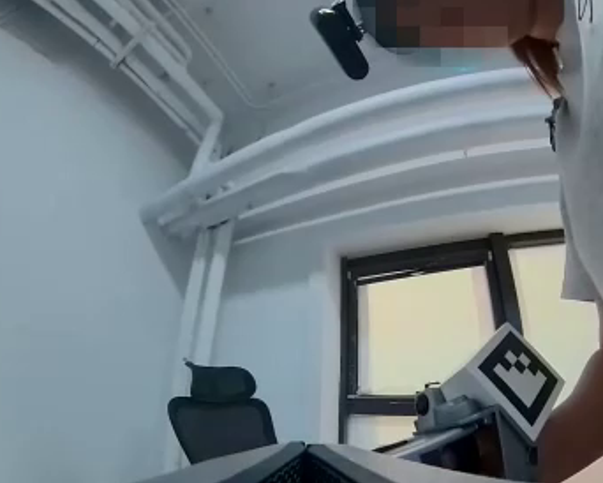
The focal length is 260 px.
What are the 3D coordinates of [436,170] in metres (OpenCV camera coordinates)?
(0.688, -0.395, 1.339)

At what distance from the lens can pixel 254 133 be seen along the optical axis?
231.9 centimetres

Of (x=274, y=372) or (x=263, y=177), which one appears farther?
(x=263, y=177)

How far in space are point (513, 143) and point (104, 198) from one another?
222.3 cm

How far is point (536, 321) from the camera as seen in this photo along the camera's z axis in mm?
1091

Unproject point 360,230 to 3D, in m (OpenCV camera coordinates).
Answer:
(0.324, -0.069, 1.488)

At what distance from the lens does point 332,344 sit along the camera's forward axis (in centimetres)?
134.2

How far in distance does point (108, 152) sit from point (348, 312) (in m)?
1.882

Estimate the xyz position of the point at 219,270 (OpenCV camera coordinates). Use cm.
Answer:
(-50.0, 16.5, 160.2)

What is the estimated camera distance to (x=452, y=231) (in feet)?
4.548

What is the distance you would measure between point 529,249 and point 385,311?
0.940 meters

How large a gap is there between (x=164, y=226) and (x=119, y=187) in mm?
414

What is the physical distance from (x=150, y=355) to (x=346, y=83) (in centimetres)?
240.5

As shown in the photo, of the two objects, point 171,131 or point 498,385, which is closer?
point 498,385

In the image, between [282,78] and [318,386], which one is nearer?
[318,386]

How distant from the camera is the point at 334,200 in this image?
63.86 inches

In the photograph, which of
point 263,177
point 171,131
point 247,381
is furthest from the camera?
point 171,131

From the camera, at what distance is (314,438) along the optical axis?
39.84 inches

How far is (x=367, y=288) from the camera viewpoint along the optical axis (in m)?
1.653

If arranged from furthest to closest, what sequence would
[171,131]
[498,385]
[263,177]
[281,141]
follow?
1. [171,131]
2. [263,177]
3. [281,141]
4. [498,385]

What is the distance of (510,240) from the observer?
4.330 ft

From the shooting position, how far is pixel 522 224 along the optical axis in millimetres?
1236

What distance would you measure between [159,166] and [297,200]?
45.37 inches
